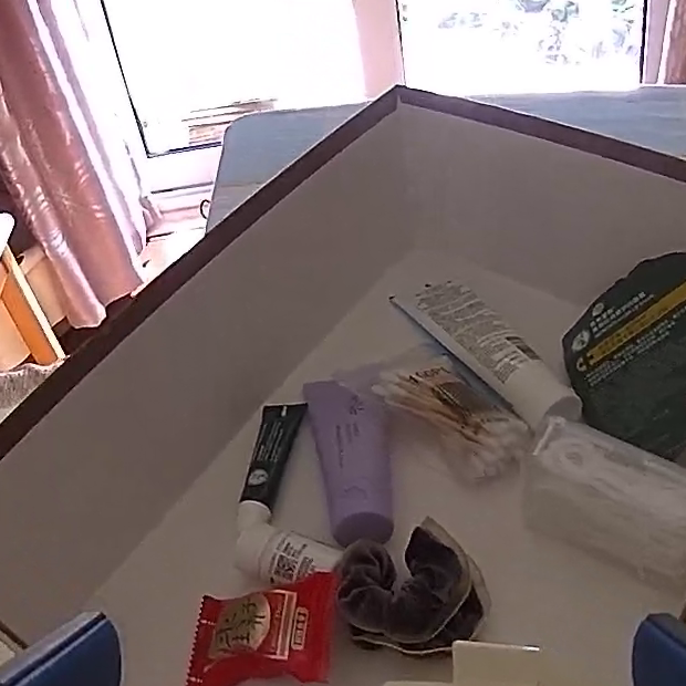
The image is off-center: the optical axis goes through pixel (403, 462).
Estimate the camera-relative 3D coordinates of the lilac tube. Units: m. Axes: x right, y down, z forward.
(-0.014, 0.000, 0.407)
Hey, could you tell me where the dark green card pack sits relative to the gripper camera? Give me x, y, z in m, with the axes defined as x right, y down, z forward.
(0.137, -0.029, 0.384)
